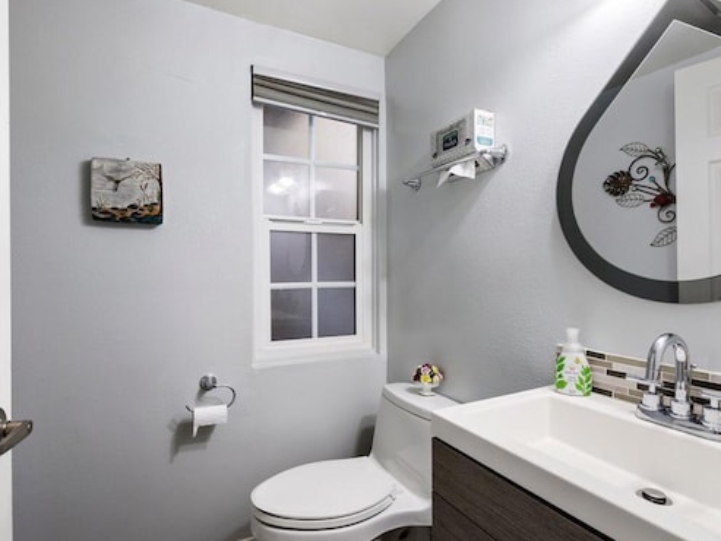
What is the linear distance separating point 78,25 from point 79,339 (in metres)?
1.20

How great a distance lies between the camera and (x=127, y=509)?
1540 mm

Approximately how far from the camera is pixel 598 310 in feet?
3.49

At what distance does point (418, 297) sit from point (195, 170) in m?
1.13

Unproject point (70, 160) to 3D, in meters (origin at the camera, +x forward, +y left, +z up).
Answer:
(1.45, 1.09, 0.42)

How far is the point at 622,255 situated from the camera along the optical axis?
1.01m

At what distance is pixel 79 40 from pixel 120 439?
1552 mm

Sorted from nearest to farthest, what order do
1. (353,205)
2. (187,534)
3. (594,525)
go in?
(594,525) < (187,534) < (353,205)

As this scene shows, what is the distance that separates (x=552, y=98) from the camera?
1.18 m

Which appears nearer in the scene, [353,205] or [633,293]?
[633,293]

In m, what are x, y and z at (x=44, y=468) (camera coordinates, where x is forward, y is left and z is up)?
(1.42, 1.16, -0.72)

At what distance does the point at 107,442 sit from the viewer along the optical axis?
4.96 ft

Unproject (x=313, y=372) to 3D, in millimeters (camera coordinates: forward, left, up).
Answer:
(1871, 226, -490)

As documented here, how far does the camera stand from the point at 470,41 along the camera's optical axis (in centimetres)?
149

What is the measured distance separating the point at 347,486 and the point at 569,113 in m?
1.46

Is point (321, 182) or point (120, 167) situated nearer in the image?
point (120, 167)

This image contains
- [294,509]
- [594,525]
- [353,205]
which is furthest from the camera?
[353,205]

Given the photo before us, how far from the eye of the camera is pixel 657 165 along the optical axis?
948mm

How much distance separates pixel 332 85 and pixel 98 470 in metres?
1.93

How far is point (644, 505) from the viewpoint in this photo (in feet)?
1.84

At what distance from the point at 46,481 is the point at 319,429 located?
1060 millimetres

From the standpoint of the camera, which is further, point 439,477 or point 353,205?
point 353,205

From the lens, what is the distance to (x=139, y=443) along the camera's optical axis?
5.11ft
